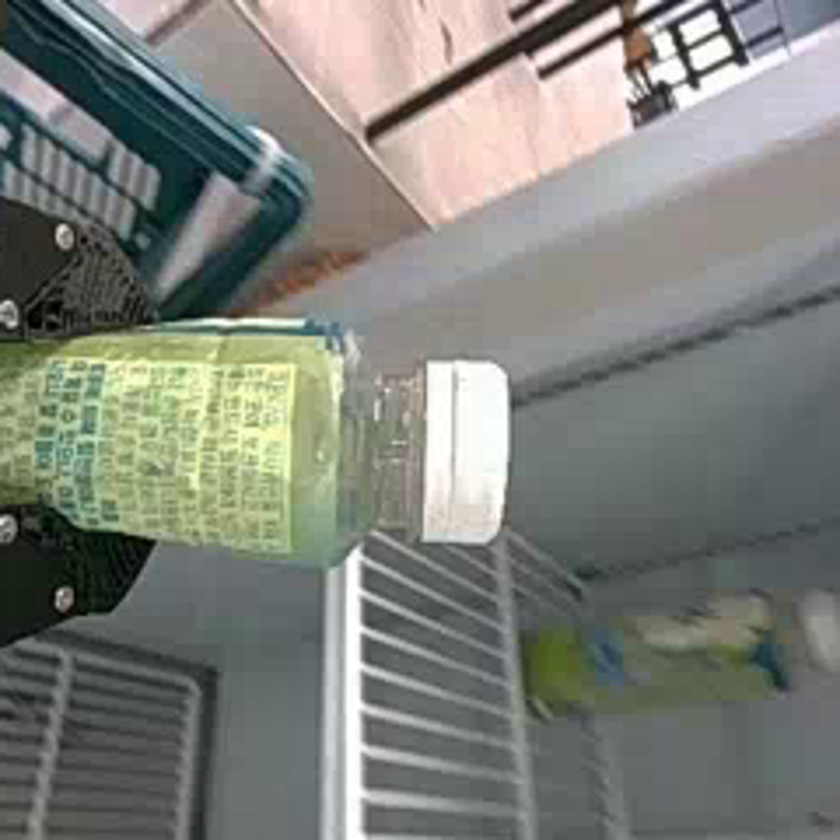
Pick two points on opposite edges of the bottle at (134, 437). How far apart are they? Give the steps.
Physical size ≈ 3.8 cm
Opposite edges: (134, 334), (134, 533)
Size in pixels = 533 − 334 = 199 px
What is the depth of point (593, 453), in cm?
44.0
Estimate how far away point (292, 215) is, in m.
0.23
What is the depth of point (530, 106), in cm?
240.1
